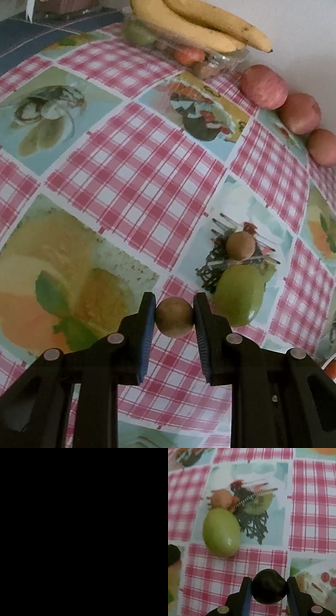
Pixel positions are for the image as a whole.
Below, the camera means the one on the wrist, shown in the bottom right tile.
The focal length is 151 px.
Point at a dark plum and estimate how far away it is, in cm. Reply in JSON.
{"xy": [269, 586], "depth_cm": 11.0}
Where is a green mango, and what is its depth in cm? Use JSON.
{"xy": [221, 535], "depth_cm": 13.4}
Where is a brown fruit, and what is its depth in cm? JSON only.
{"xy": [220, 499], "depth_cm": 16.0}
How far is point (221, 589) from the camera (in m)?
0.156
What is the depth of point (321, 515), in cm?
15.7
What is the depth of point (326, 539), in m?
0.151
